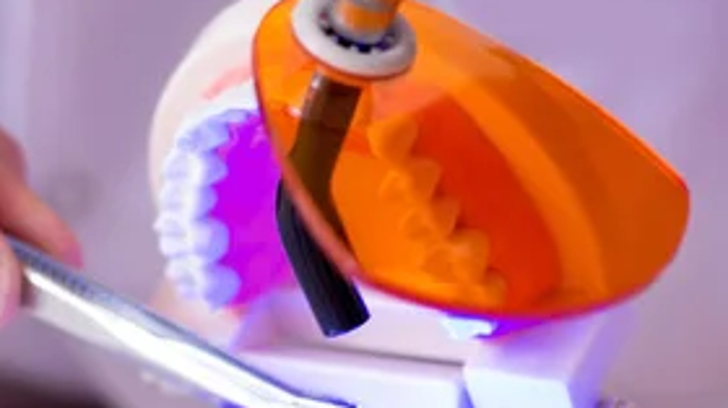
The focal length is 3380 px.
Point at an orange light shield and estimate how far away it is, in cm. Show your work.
Position in the image: (471, 178)
Opposite edges: (258, 89), (669, 255)
Size in pixels = sqrt((669 - 258)^2 + (255 - 89)^2) = 443 px
Physical size: about 6.2 cm
Distance = focal length * physical size / size in pixels = 3380 * 6.2 / 443 = 47.3 cm
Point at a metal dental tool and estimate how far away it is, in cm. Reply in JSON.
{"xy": [188, 359], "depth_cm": 50.4}
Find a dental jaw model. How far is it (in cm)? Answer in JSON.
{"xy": [406, 359], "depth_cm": 51.3}
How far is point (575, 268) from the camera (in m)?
0.473
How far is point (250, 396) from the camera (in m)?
0.503
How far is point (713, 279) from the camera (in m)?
0.634
